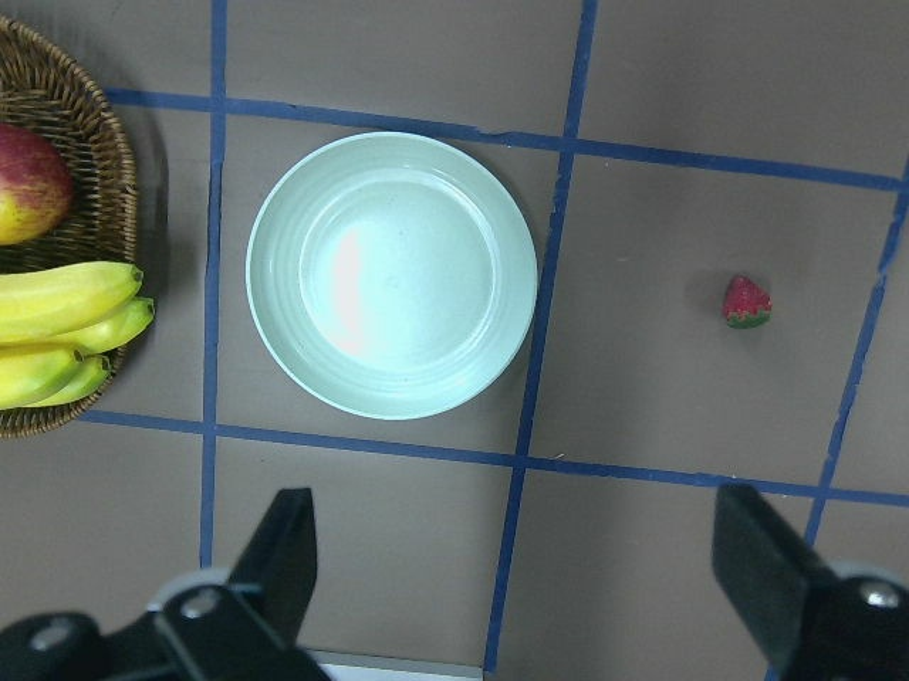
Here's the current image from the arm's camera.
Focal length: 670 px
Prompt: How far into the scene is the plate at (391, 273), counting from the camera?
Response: 46.4 centimetres.

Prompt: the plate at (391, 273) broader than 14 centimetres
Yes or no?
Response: Yes.

